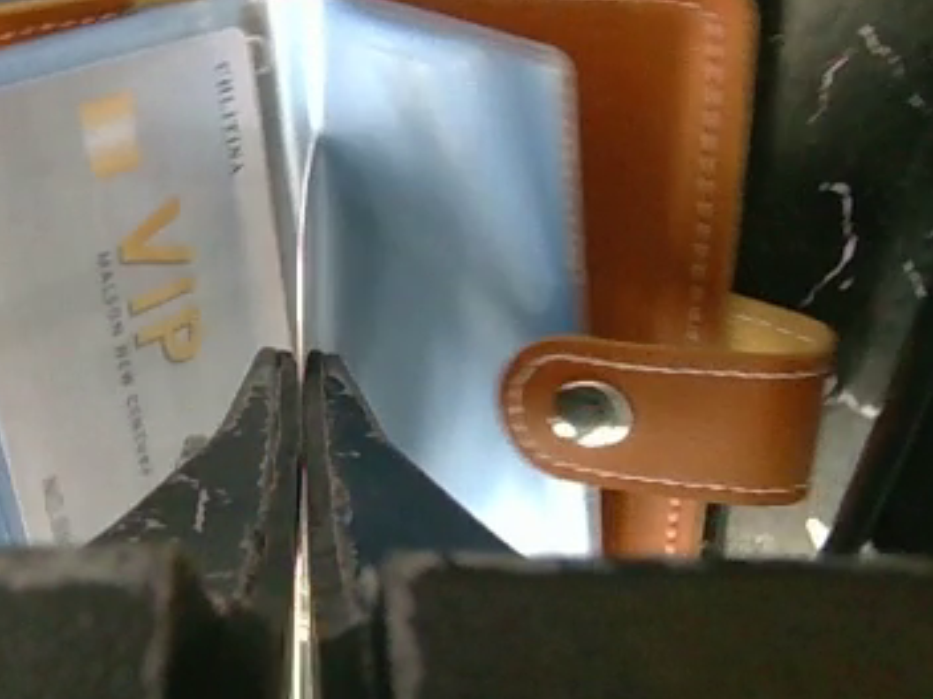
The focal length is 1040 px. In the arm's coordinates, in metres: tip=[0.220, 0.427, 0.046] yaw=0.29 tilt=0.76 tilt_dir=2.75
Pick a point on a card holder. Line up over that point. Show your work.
Card holder: pixel (658, 43)
Going straight down, the gripper lands at: (362, 341)
Offset right in the picture: about 0.037 m
Offset up in the picture: about 0.050 m
Picture right, in the arm's axes = (cos(yaw), sin(yaw)) = (cos(0.29), sin(0.29)) = (0.958, 0.286)
Picture up, in the arm's axes = (-sin(yaw), cos(yaw)) = (-0.286, 0.958)
Move = offset right * picture right + offset up * picture up = 0.037 * (0.958, 0.286) + 0.050 * (-0.286, 0.958) = (0.021, 0.058) m
Goal = tip + move = (0.220, 0.427) + (0.021, 0.058) = (0.241, 0.485) m
Distance to move = sqrt(0.021^2 + 0.058^2) = 0.062 m
Already lined up (within 0.02 m)? 0.062 >= 0.02, so no
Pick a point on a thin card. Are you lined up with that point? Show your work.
Thin card: pixel (115, 260)
Going straight down, the gripper lands at: (362, 341)
Offset right in the picture: about -0.024 m
Offset up in the picture: about 0.017 m
Picture right, in the arm's axes = (cos(yaw), sin(yaw)) = (cos(0.29), sin(0.29)) = (0.958, 0.286)
Picture up, in the arm's axes = (-sin(yaw), cos(yaw)) = (-0.286, 0.958)
Move = offset right * picture right + offset up * picture up = -0.024 * (0.958, 0.286) + 0.017 * (-0.286, 0.958) = (-0.028, 0.009) m
Goal = tip + move = (0.220, 0.427) + (-0.028, 0.009) = (0.192, 0.436) m
Distance to move = sqrt((-0.028)^2 + 0.009^2) = 0.029 m
Lined up (within 0.02 m)? 0.029 >= 0.02, so no
